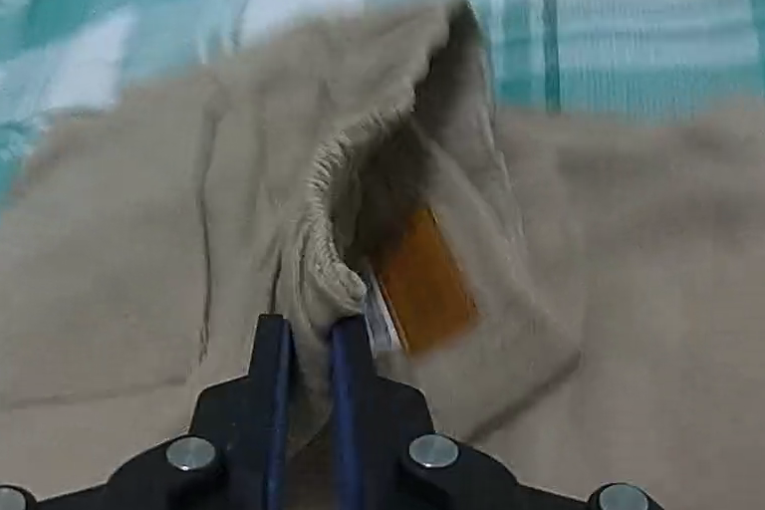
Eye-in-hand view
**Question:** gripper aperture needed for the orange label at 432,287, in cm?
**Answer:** Around 2.3 cm across.

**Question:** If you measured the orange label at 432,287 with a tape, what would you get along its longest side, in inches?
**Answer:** I'd say 1.3 in.

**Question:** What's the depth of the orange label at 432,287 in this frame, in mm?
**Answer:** It's about 170 mm away.

